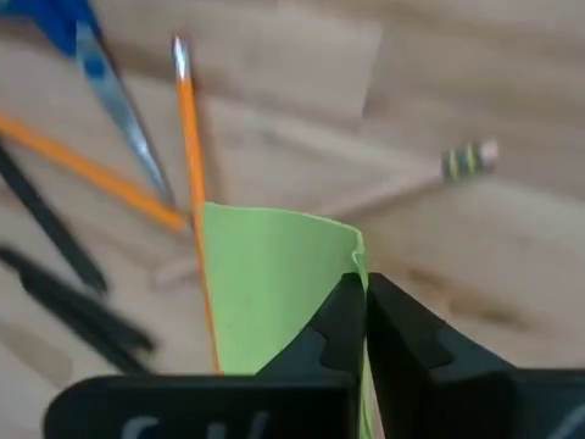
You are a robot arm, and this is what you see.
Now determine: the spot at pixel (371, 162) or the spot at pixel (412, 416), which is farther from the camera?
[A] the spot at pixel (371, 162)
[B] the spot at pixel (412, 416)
[A] the spot at pixel (371, 162)
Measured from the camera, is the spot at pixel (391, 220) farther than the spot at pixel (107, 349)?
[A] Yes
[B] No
[B] No
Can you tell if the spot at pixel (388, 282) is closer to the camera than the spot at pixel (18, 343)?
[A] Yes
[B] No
[A] Yes
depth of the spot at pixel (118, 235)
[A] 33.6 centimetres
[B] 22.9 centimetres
[B] 22.9 centimetres
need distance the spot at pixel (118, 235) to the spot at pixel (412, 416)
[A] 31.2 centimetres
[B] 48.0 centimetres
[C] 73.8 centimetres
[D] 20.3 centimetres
[D] 20.3 centimetres
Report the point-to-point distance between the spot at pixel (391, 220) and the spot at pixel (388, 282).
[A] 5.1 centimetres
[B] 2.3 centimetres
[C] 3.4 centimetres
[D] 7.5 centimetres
[D] 7.5 centimetres
